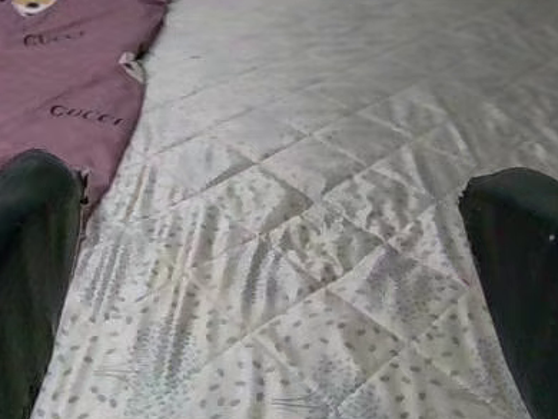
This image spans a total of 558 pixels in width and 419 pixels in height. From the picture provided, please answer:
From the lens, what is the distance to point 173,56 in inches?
37.30

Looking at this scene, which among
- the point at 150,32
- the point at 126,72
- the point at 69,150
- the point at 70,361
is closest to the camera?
the point at 70,361

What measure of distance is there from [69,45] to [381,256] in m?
0.612

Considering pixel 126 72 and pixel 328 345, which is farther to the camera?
pixel 126 72

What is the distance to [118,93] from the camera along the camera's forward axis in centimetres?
80.6

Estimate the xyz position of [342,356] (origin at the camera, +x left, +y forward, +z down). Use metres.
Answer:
(-0.054, 0.531, 0.128)

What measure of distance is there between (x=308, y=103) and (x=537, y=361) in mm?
783

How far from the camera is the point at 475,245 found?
0.348 ft

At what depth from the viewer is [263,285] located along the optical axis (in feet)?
1.926

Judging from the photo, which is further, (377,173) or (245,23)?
(245,23)

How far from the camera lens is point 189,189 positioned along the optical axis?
69.1cm

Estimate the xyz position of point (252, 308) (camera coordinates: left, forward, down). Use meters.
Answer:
(0.027, 0.565, 0.093)

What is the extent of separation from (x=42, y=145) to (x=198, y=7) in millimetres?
530

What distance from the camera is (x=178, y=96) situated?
852mm

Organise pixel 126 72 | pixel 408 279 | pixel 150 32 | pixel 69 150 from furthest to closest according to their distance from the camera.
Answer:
1. pixel 150 32
2. pixel 126 72
3. pixel 69 150
4. pixel 408 279

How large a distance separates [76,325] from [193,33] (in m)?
0.641

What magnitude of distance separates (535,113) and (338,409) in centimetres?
57.2

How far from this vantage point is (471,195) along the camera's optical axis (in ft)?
0.347

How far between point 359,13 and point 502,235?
1.101 meters

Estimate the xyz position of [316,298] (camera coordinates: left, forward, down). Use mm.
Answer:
(-35, 579, 85)

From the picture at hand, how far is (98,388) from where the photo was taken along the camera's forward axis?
1.614ft

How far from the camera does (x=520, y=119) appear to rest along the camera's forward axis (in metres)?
0.851

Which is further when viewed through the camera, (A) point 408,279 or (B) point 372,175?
(B) point 372,175
